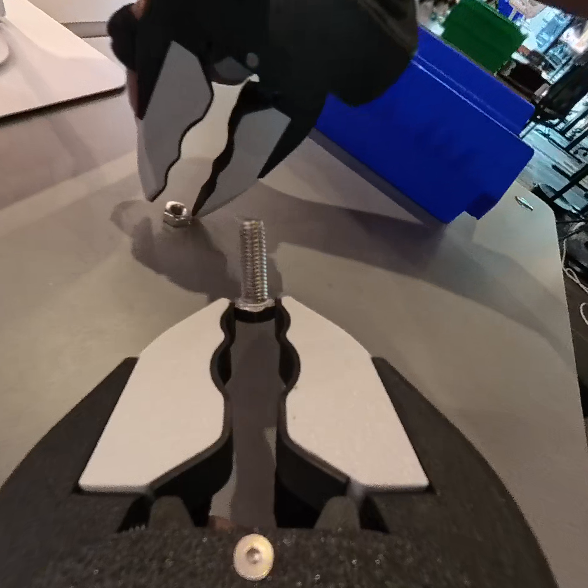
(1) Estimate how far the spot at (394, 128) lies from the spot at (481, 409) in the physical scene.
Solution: around 29.4 cm
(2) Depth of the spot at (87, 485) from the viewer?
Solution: around 5.5 cm
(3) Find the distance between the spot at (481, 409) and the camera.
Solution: around 25.7 cm
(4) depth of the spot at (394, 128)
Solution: around 38.8 cm
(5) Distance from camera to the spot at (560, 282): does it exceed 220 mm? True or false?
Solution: true
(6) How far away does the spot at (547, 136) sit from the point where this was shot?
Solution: around 506.4 cm
